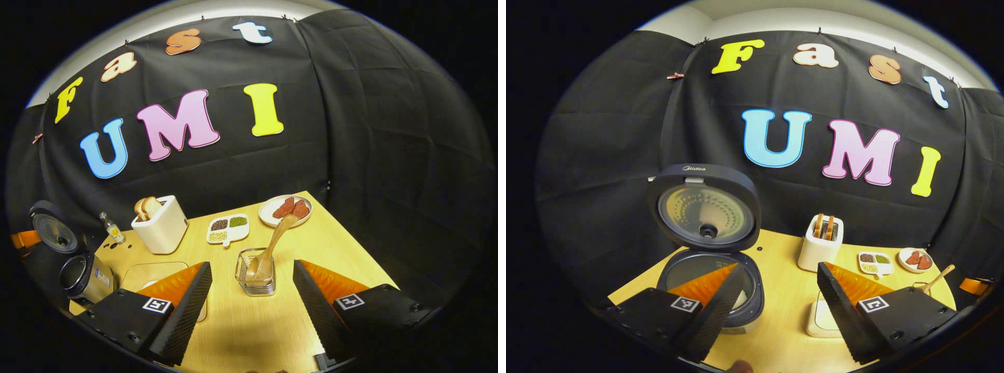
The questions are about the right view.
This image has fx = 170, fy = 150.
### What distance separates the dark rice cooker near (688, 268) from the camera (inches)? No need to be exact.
About 13 inches

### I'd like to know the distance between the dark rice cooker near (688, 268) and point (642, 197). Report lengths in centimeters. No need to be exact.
About 67 centimeters

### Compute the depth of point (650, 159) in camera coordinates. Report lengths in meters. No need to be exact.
About 0.81 meters

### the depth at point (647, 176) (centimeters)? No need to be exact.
About 81 centimeters

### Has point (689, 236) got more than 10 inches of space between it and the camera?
Yes

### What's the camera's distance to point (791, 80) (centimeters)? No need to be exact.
About 63 centimeters

